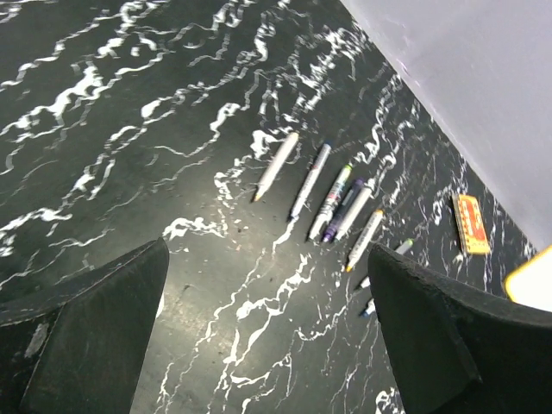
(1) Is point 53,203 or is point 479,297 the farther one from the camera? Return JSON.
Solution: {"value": "point 53,203"}
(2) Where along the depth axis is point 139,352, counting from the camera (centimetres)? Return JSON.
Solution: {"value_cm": 12.0}
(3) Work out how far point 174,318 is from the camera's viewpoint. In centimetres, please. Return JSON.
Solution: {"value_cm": 30.4}
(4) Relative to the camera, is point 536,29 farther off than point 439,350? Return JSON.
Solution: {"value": true}
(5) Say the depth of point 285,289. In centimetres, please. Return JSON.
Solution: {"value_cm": 37.3}
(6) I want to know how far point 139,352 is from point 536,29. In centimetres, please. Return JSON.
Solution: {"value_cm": 65.9}
